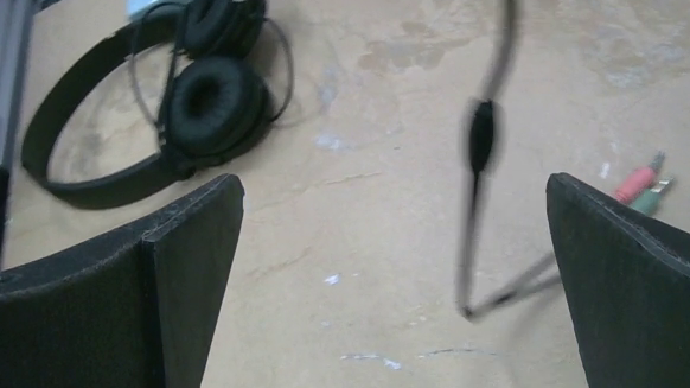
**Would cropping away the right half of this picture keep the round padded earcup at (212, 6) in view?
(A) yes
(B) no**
A

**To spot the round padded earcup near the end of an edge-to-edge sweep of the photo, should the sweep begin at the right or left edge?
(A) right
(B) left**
A

